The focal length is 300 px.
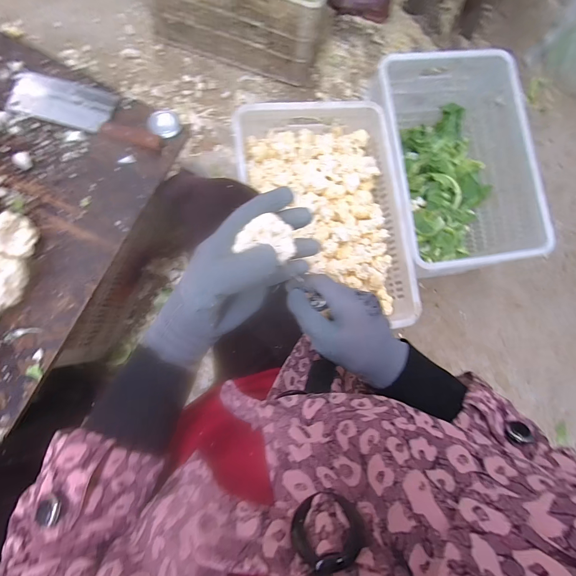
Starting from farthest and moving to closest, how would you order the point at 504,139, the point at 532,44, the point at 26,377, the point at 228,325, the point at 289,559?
the point at 532,44
the point at 504,139
the point at 26,377
the point at 228,325
the point at 289,559

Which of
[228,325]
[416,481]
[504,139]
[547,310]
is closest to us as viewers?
[416,481]

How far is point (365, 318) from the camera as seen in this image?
1.003 ft

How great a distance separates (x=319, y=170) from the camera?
2.517 feet

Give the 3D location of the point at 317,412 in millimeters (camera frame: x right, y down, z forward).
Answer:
(25, 106, 257)

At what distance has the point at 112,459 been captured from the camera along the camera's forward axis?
0.870 ft

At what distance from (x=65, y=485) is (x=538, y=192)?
1.03m

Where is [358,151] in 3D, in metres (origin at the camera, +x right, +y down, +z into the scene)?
(0.187, -0.363, 0.804)

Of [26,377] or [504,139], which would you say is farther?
[504,139]

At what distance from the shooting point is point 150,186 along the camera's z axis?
25.12 inches

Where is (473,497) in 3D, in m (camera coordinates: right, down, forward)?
(0.100, 0.113, 0.163)

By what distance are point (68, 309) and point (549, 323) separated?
55.98 inches

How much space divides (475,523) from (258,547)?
115 mm

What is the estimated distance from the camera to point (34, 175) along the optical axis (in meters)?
0.61

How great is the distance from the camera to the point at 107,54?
989mm

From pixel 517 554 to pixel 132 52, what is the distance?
4.571 ft

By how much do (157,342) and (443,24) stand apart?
4.914ft

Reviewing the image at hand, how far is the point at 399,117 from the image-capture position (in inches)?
39.71

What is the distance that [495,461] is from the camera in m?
0.21

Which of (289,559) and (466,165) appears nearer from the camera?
(289,559)

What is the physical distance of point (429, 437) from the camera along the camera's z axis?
0.751ft

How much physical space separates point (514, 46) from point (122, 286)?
174.7 cm
